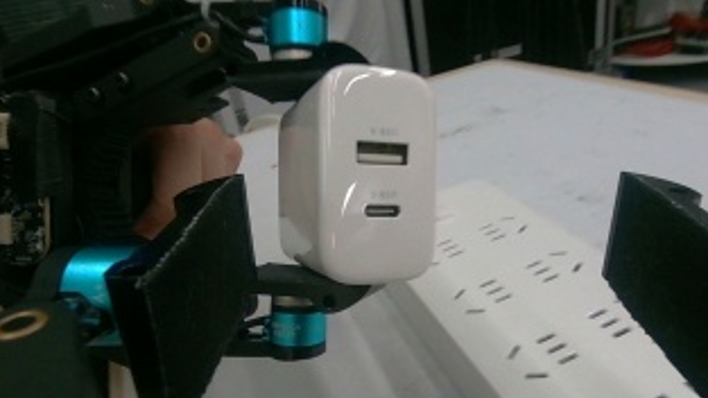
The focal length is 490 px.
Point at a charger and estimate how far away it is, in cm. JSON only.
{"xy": [360, 134], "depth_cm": 10.4}
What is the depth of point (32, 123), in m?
0.13
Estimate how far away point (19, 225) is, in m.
0.13
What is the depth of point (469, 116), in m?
0.51
